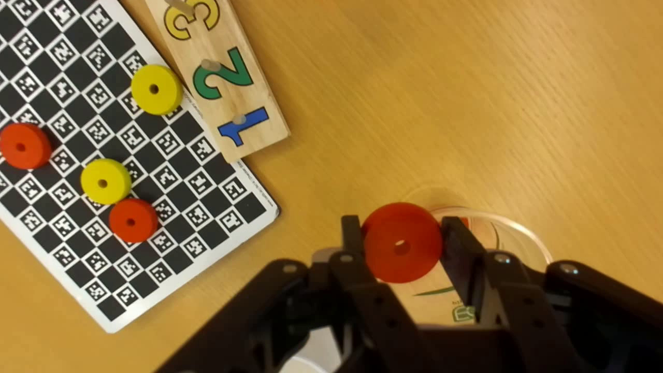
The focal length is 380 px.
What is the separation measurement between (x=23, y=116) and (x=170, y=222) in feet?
0.46

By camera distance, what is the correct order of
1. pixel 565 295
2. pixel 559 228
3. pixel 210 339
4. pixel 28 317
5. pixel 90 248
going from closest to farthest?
1. pixel 210 339
2. pixel 565 295
3. pixel 559 228
4. pixel 90 248
5. pixel 28 317

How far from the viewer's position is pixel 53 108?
29.8cm

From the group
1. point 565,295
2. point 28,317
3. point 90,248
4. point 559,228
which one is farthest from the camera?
point 28,317

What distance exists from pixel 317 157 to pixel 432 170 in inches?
3.54

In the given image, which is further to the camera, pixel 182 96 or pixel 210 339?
pixel 182 96

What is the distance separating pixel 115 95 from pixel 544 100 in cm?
31.8

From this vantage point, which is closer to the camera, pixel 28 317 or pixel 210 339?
pixel 210 339

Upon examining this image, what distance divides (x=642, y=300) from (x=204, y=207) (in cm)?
28.1

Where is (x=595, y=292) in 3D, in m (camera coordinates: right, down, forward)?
(0.073, 0.029, 0.107)

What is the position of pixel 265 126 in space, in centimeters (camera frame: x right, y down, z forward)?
(-5.0, -4.7, 28.1)

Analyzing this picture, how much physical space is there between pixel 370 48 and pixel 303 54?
0.161 ft

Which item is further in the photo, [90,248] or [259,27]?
[90,248]

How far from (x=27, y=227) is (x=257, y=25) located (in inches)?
10.17

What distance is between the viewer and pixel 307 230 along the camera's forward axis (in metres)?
0.32

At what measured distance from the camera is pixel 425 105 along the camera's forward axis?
280mm

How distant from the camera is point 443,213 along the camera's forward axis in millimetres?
294

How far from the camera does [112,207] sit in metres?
0.31

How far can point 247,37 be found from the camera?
282 mm

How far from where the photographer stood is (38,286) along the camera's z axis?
360mm

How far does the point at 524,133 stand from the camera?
0.28 m

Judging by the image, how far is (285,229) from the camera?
31.9cm

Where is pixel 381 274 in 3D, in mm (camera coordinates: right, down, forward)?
(21, 38, 168)
